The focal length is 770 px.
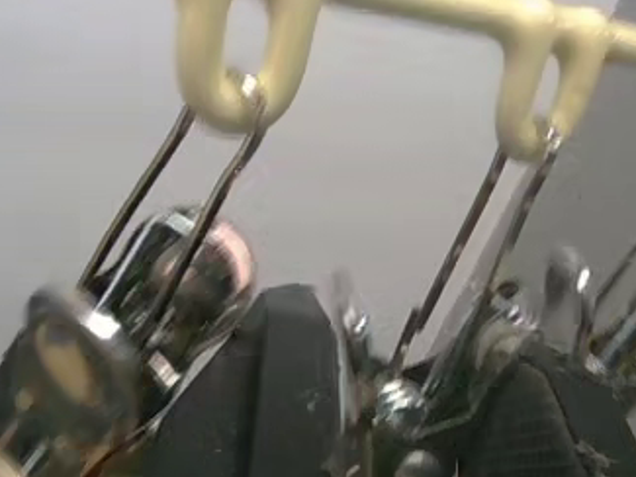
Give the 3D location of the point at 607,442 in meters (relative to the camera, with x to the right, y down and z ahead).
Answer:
(0.027, 0.019, 0.071)

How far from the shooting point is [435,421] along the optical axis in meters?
0.091

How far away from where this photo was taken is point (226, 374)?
7.6 centimetres

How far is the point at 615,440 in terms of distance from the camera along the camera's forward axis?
0.071 meters

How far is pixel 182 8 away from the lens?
92 mm

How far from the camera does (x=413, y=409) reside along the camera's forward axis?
0.303 feet

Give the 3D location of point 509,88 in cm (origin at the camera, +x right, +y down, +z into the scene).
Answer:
(2.8, -2.1, 11.2)

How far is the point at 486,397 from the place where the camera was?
87mm

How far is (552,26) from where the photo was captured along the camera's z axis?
0.106 m

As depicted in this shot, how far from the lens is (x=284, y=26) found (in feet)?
0.320

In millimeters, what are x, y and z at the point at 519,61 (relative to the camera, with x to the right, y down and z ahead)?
(28, -24, 108)

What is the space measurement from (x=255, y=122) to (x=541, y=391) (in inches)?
1.93

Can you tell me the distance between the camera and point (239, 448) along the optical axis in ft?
0.218
